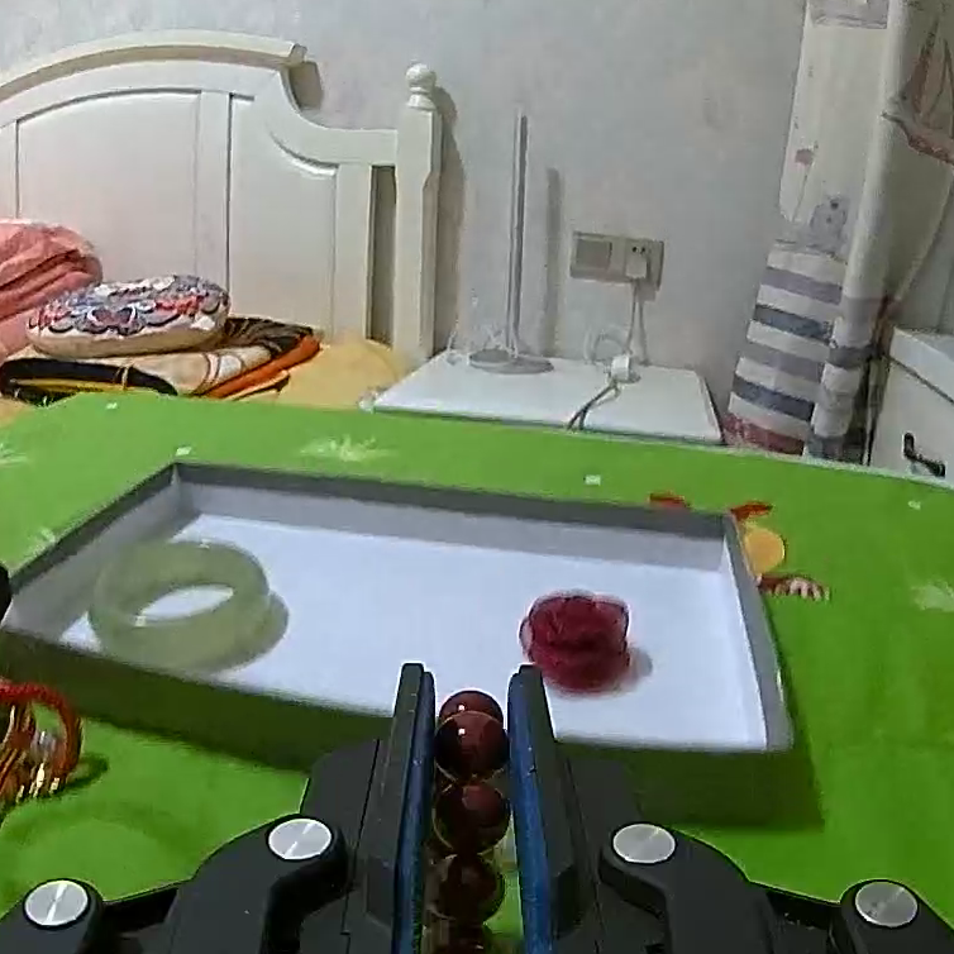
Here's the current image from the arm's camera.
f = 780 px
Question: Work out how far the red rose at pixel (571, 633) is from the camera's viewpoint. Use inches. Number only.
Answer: 11.0

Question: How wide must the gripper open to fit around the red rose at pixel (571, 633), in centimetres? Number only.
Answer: 4.0

